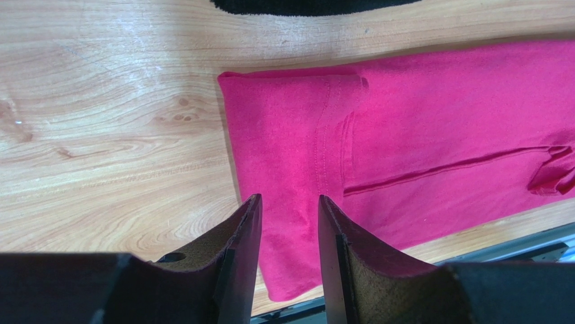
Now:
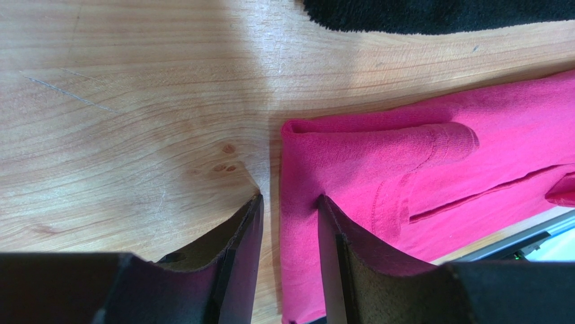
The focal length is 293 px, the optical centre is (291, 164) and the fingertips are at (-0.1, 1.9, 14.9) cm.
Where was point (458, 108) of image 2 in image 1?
[361, 68]
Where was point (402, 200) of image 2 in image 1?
[344, 159]
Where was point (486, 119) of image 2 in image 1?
[391, 79]
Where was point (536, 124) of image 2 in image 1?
[457, 93]
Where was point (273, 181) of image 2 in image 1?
[223, 133]
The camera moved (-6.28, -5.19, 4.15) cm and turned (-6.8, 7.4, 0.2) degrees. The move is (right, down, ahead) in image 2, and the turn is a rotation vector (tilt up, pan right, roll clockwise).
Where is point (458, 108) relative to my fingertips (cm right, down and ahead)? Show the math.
Same point in image 1: (361, 68)
Lens distortion: small
Corrected for the turn = (361, 68) rotated by (6.8, -7.4, -0.2) degrees = (324, 30)
Disparity in x = 324 - 458 = -134 px
Pixels from centre = 324 - 291 = 33 px
Depth = (focal length * move right - pixels from centre * move ahead) / disparity = (293 * (-6.28) - 33 * 4.15) / (-134) = (-1840.04 - 136.95) / (-134) = -1976.99 / (-134) = 14.8 cm
Right of the camera = (x - centre x) * depth / focal length = (458 - 291) * 14.8 / 293 = 8.4 cm
Down from the camera = (y - centre y) * depth / focal length = (108 - 164) * 14.8 / 293 = -2.8 cm
Offset = (right, down, depth) - fingertips = (8.4, -2.8, 14.8) - (-0.1, 1.9, 14.9) = (8.5, -4.7, -0.1) cm
Between the fingers? no
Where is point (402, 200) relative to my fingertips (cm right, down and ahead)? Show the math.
Same point in image 1: (344, 159)
Lens distortion: small
Corrected for the turn = (344, 159) rotated by (6.8, -7.4, -0.2) degrees = (306, 124)
Disparity in x = 306 - 402 = -96 px
Pixels from centre = 306 - 291 = 15 px
Depth = (focal length * move right - pixels from centre * move ahead) / disparity = (293 * (-6.28) - 15 * 4.15) / (-96) = (-1840.04 - 62.25) / (-96) = -1902.29 / (-96) = 19.8 cm
Right of the camera = (x - centre x) * depth / focal length = (402 - 291) * 19.8 / 293 = 7.5 cm
Down from the camera = (y - centre y) * depth / focal length = (200 - 164) * 19.8 / 293 = 2.4 cm
Offset = (right, down, depth) - fingertips = (7.5, 2.4, 19.8) - (-0.1, 1.9, 14.9) = (7.6, 0.5, 4.9) cm
Between the fingers? no
